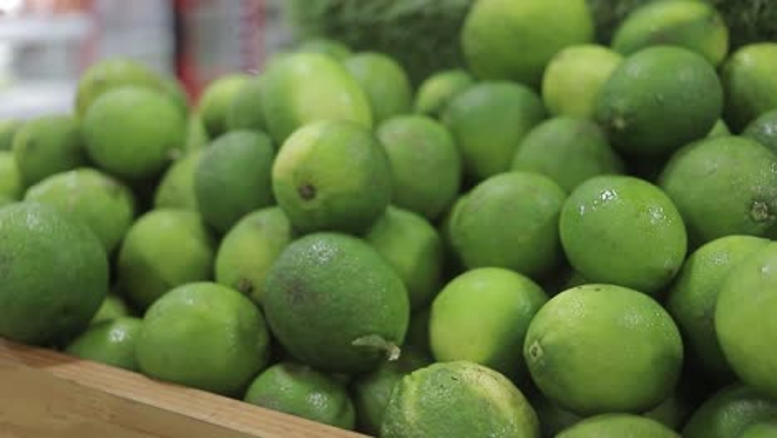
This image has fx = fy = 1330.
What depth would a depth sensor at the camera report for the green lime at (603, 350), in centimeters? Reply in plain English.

From where the picture was taken, the green lime at (603, 350) is about 51.0 centimeters away.

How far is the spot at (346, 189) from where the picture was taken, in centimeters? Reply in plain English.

Seen from the camera, the spot at (346, 189) lies at a depth of 59.1 centimeters.

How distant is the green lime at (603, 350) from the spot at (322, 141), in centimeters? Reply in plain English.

The distance separating the spot at (322, 141) and the green lime at (603, 350) is roughly 16.5 centimeters.

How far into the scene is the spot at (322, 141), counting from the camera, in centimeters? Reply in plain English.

The estimated depth of the spot at (322, 141) from the camera is 59.8 centimeters.

